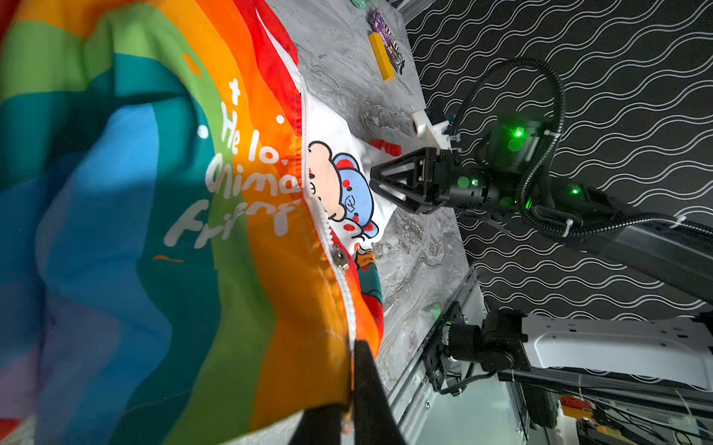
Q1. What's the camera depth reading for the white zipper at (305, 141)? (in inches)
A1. about 8.4 in

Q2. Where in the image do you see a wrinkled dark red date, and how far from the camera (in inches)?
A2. I can't answer that: there isn't a wrinkled dark red date in the photo.

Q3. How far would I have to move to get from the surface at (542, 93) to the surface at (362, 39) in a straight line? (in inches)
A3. about 17.2 in

